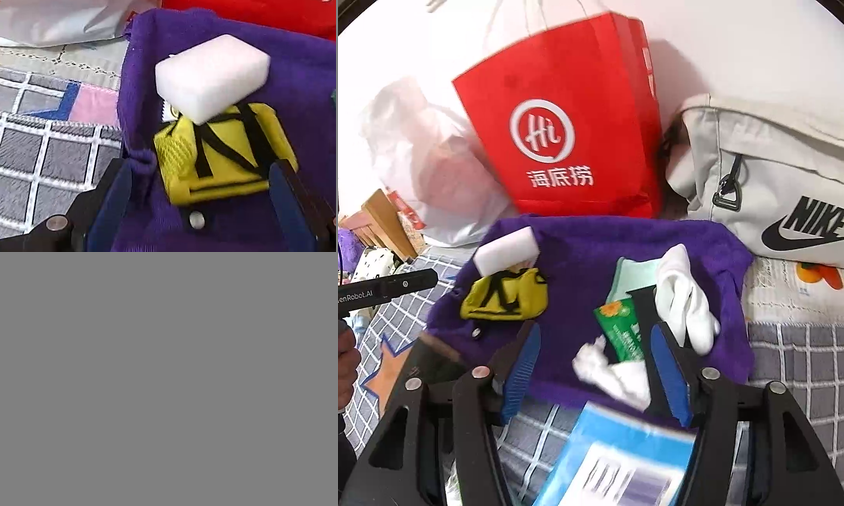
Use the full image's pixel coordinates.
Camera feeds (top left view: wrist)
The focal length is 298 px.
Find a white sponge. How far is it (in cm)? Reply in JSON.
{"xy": [212, 76], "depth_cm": 21.4}
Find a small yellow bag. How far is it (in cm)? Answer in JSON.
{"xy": [229, 155], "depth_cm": 22.2}
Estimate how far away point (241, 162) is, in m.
0.219
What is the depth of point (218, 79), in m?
0.215
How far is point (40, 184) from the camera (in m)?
0.193
